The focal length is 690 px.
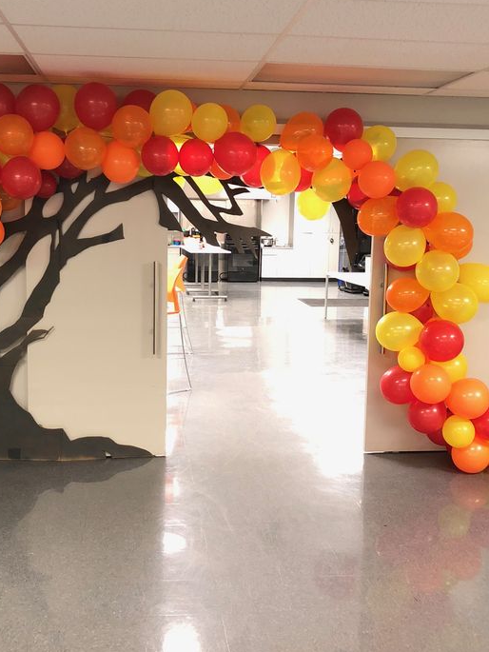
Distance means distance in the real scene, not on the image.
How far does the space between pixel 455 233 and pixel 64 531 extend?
2.62 meters

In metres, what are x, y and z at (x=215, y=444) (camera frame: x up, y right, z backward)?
(-0.81, -0.20, -4.74)

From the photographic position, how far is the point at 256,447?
471 centimetres

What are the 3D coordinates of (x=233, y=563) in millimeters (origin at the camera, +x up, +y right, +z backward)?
(-1059, -50, -3109)

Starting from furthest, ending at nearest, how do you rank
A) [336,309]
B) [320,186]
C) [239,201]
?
[239,201] → [336,309] → [320,186]

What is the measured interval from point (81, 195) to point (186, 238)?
10558mm

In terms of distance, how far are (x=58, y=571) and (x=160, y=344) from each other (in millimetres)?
1590

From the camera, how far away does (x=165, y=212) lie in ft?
13.5

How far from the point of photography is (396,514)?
12.1 feet

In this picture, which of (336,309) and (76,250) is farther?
(336,309)

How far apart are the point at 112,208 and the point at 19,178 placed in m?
0.66

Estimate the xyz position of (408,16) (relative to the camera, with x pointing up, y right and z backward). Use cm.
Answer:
(118, 63, -266)

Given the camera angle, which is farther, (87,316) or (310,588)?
(87,316)

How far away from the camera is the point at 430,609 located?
2789 millimetres

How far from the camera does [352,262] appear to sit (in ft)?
16.0

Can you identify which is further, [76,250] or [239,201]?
[239,201]

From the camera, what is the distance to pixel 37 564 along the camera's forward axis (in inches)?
119

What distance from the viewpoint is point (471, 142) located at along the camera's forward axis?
14.2ft

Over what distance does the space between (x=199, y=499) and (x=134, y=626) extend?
4.09 ft

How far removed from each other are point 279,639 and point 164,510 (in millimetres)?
1222

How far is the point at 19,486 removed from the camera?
3.86 meters

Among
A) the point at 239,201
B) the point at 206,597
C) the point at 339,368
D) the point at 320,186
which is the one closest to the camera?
the point at 206,597

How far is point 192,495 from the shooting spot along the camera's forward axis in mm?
3858
